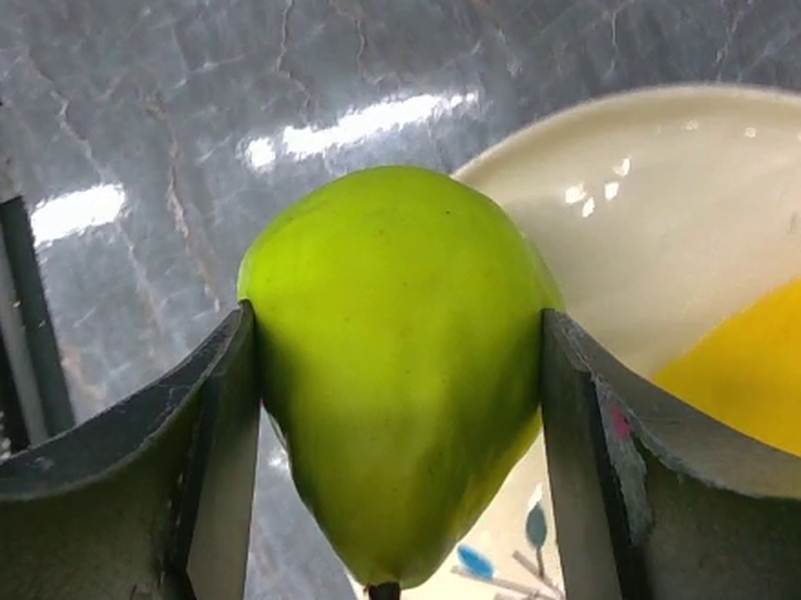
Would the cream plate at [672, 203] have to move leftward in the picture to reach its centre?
yes
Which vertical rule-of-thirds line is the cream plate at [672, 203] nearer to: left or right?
right
